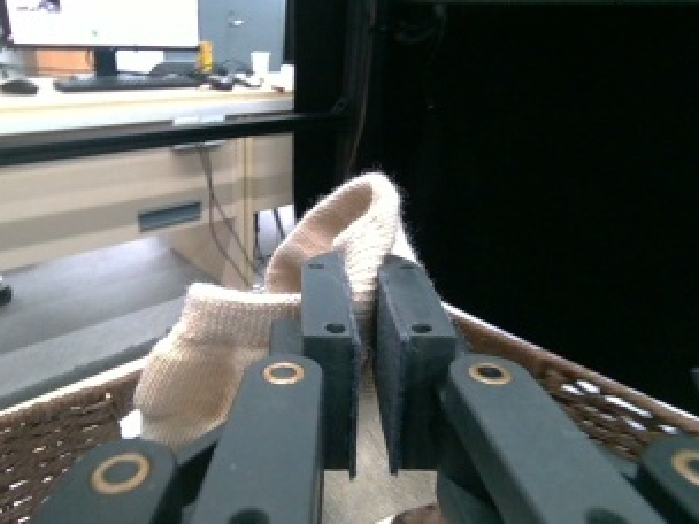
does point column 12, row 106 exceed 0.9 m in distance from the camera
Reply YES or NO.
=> YES.
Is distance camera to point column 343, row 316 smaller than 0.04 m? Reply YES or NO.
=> NO.
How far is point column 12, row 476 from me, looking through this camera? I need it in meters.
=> Around 0.262 m.
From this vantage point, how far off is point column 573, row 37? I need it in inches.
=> Around 47.2 in.
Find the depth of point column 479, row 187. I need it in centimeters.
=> Around 147.1 cm.
